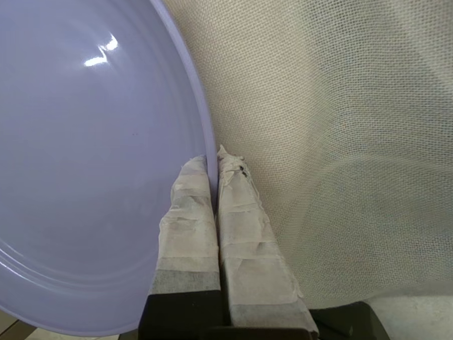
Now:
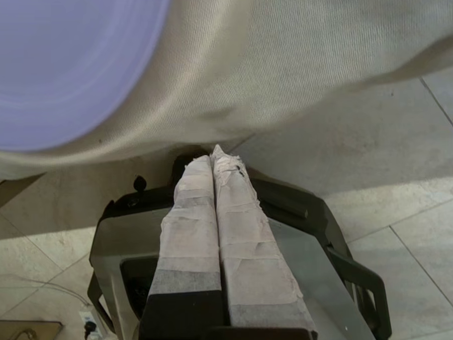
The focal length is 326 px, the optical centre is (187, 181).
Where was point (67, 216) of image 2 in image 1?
hidden
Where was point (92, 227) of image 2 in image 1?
hidden
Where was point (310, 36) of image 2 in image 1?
[362, 253]
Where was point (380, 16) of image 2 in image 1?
[439, 250]
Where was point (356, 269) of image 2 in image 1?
out of view
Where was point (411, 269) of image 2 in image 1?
out of view
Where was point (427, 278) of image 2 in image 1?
out of view
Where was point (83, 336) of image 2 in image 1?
out of view
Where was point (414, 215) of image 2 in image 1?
out of view
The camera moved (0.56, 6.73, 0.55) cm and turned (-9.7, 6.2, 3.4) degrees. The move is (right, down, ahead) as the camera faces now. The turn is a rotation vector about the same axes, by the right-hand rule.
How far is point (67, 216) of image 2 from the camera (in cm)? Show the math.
In image 1: hidden, so can't triangulate
Depth ≈ 97.4 cm
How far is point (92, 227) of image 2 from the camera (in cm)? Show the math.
In image 1: hidden, so can't triangulate
Depth ≈ 96.5 cm
